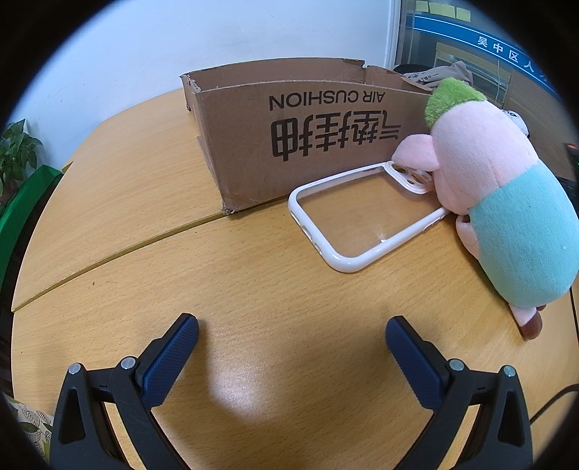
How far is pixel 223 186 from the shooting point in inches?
5.13

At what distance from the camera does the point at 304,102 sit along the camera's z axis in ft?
0.355

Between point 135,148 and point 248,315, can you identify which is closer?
point 248,315

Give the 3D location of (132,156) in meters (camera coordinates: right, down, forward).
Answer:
(-0.222, -0.126, 0.226)

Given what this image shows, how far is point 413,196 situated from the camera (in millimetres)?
170

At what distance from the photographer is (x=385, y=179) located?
18.1 cm

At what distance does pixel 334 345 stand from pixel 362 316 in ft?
0.072

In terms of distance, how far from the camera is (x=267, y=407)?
0.273 ft

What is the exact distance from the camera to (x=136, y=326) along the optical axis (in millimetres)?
102

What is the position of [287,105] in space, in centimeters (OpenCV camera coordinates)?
(-0.3, -8.0, 10.6)

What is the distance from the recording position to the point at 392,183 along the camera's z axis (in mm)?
178

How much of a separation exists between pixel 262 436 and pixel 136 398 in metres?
0.062

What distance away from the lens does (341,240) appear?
14.1cm

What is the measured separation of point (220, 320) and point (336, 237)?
8.8 centimetres

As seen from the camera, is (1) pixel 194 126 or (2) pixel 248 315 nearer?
(2) pixel 248 315

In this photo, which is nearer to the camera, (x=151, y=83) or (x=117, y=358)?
(x=117, y=358)

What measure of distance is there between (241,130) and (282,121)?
25 mm

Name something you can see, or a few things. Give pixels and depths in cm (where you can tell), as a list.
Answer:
- bench (144, 224): 15.0 cm
- green-haired plush (499, 203)
- clear phone case (366, 213)
